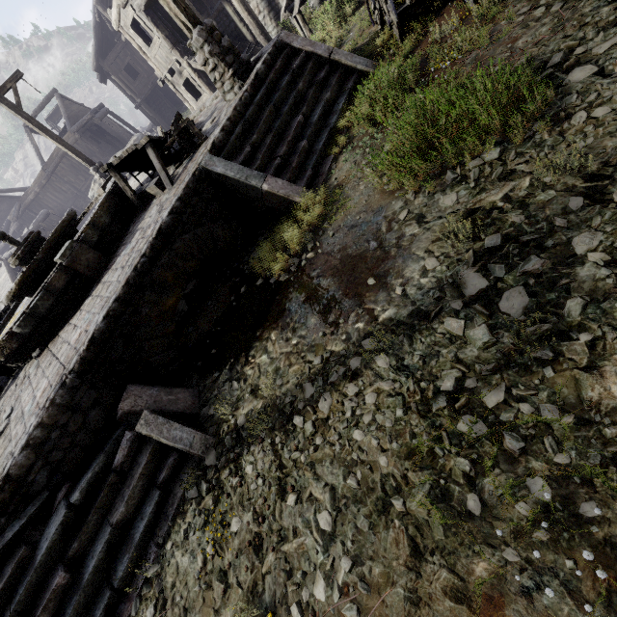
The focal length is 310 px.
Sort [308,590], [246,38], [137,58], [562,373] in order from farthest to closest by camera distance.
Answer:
[137,58] → [246,38] → [308,590] → [562,373]

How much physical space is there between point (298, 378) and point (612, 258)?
10.2 ft

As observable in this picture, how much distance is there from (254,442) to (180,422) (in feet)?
4.41

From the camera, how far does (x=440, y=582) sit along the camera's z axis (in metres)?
2.11

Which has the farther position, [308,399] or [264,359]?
[264,359]

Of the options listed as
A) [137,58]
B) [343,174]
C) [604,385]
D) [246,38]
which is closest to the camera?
[604,385]

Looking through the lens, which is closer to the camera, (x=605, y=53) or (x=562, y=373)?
(x=562, y=373)

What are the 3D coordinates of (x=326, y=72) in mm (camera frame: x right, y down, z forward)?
(385, -5095, 6668)

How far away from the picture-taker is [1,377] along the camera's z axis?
9211 millimetres

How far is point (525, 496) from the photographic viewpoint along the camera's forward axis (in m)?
2.04

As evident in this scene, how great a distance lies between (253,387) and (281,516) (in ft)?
5.32

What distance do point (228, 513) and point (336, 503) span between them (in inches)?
58.4

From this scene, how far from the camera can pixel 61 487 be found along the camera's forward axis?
423 cm

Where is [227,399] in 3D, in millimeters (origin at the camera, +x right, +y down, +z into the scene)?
(-1187, 1328, 4496)

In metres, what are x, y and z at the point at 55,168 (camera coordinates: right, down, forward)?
(-23.16, -12.84, 28.23)

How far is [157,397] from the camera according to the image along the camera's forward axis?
4.75m

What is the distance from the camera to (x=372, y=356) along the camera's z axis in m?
3.16

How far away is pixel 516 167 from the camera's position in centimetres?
330

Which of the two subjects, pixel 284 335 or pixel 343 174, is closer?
pixel 284 335

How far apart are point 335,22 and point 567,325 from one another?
37.8 ft

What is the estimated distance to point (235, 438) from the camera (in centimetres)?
401

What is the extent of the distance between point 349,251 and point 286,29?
13.5 metres

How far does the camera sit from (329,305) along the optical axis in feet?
13.4
